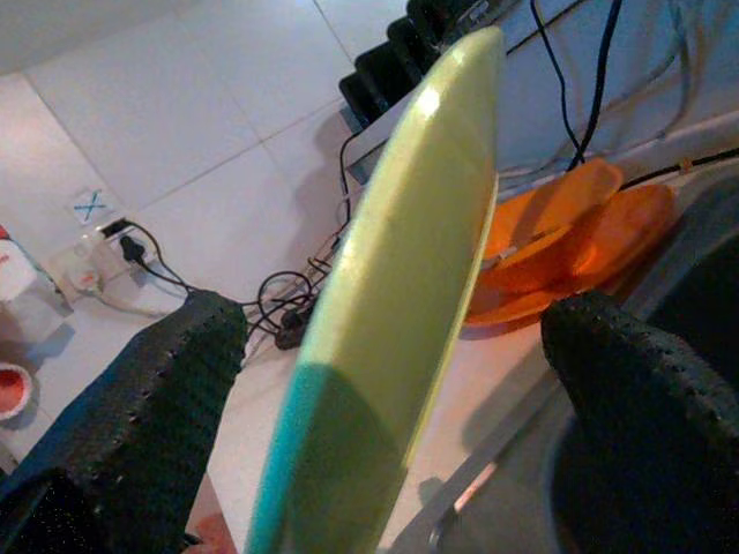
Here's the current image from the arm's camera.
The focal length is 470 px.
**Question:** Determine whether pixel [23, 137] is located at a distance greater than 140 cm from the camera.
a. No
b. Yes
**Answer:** a.

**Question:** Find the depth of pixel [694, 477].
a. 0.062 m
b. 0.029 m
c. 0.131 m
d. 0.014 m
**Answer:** a.

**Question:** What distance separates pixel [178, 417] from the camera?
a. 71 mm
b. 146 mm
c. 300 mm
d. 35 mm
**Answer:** a.

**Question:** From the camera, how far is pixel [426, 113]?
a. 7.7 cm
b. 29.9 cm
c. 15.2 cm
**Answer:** a.

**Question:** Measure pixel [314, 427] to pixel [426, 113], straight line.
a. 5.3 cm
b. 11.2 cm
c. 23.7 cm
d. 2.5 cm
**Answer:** a.

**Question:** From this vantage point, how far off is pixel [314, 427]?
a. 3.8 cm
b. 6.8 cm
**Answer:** b.

